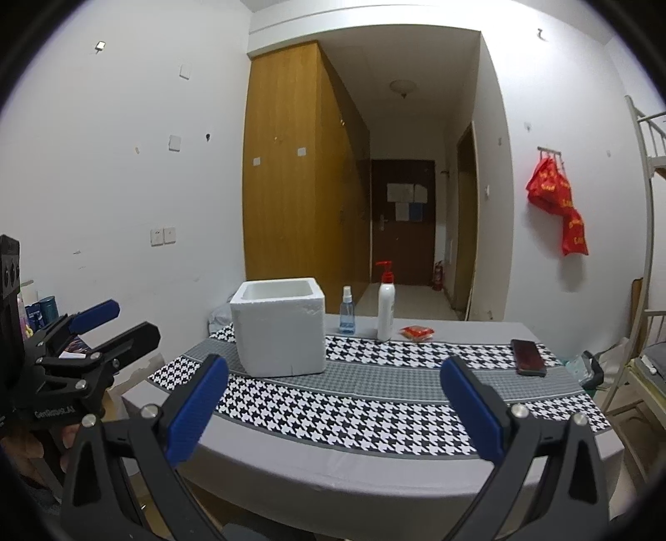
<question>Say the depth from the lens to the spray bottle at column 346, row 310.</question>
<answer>67.4 centimeters</answer>
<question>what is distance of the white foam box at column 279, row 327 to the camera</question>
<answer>45.8 centimeters</answer>
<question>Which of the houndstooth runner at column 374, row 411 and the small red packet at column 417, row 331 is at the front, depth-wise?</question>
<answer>the houndstooth runner</answer>
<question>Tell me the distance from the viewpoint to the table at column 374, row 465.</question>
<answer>26.7 centimeters</answer>
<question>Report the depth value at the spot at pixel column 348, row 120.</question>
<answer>234.4 centimeters</answer>
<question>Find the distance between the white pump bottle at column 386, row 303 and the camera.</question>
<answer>60.8 centimeters</answer>
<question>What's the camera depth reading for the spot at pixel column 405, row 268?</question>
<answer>409.8 centimeters</answer>
